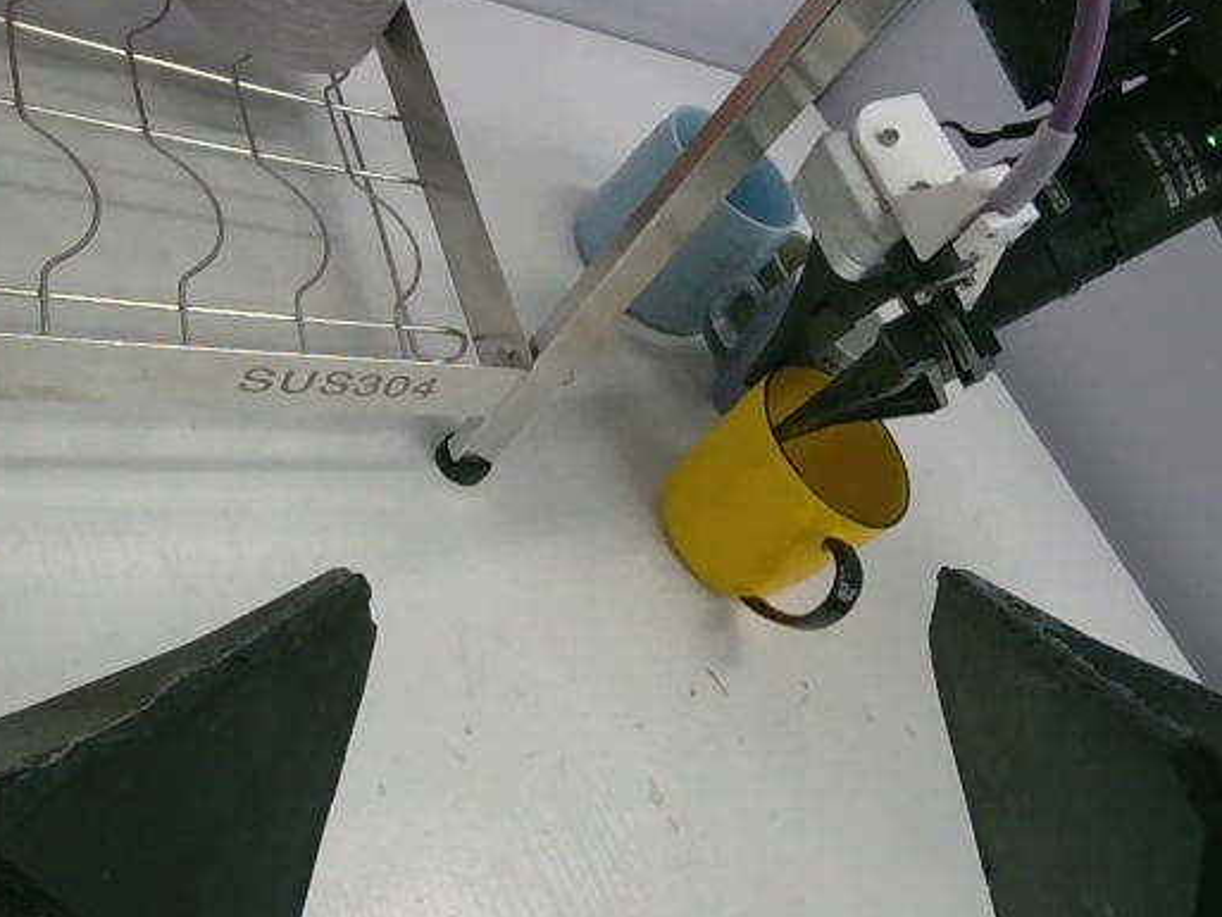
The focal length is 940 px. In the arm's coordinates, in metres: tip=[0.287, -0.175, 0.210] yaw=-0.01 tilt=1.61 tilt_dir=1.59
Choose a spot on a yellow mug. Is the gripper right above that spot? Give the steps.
Yellow mug: at (761, 510)
Where the gripper would land: (270, 901)
Gap right in the image ≈ 0.143 m
Gap up in the image ≈ 0.177 m
Image right, in the arm's axes = (cos(yaw), sin(yaw)) = (cos(-0.01), sin(-0.01)) = (1.000, -0.010)
Image up, in the arm's axes = (-sin(yaw), cos(yaw)) = (0.010, 1.000)
Move = gap right · image right + gap up · image up = 0.143 · (1.000, -0.010) + 0.177 · (0.010, 1.000) = (0.145, 0.176) m
Target = tip + move = (0.287, -0.175) + (0.145, 0.176) = (0.432, 0.001) m
Distance to move = √(0.145² + 0.176²) = 0.228 m
Lined up (within 0.02 m)? 0.228 ≥ 0.02, so no
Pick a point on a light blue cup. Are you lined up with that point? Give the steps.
Light blue cup: at (751, 225)
Where the gripper would land: (270, 901)
Gap right in the image ≈ 0.121 m
Gap up in the image ≈ 0.336 m
Image right, in the arm's axes = (cos(yaw), sin(yaw)) = (cos(-0.01), sin(-0.01)) = (1.000, -0.010)
Image up, in the arm's axes = (-sin(yaw), cos(yaw)) = (0.010, 1.000)
Move = gap right · image right + gap up · image up = 0.121 · (1.000, -0.010) + 0.336 · (0.010, 1.000) = (0.124, 0.335) m
Target = tip + move = (0.287, -0.175) + (0.124, 0.335) = (0.411, 0.160) m
Distance to move = √(0.124² + 0.335²) = 0.357 m
Lined up (within 0.02 m)? 0.357 ≥ 0.02, so no
